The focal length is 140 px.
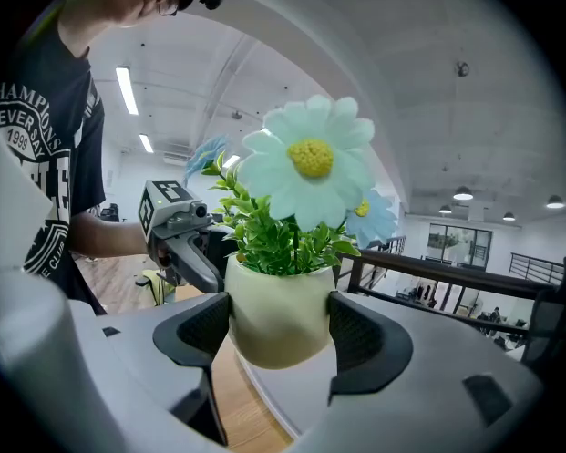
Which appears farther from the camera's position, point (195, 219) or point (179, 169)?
point (179, 169)

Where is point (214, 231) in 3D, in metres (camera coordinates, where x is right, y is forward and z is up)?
(-0.111, 0.210, -0.008)

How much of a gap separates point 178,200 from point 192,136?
15.798 ft

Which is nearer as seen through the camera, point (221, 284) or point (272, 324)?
point (272, 324)

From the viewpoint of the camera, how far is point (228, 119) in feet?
9.687

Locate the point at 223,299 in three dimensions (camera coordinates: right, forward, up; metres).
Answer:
(-0.039, 0.081, -0.048)

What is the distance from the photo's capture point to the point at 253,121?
10.245 ft

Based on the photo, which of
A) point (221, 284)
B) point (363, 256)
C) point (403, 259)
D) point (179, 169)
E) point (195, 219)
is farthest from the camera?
point (179, 169)

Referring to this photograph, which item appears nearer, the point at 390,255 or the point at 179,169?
the point at 390,255

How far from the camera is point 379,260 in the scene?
0.646 meters

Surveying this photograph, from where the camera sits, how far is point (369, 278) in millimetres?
1616

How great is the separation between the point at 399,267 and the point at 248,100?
3.709 m

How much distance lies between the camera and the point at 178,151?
12.135 ft

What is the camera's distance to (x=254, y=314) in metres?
0.076

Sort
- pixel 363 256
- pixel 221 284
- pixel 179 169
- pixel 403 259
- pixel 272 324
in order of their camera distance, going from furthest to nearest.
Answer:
pixel 179 169
pixel 363 256
pixel 403 259
pixel 221 284
pixel 272 324

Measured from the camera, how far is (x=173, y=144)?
3410 mm

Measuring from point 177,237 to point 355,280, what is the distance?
0.902m

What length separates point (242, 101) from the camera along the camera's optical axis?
2.371 meters

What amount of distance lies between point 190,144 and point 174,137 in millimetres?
569

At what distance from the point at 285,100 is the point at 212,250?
11.332ft

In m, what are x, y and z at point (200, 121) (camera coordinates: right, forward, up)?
(-2.044, 2.639, 2.627)

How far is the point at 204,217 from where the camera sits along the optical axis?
20.6 cm

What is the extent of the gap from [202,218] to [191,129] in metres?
4.634
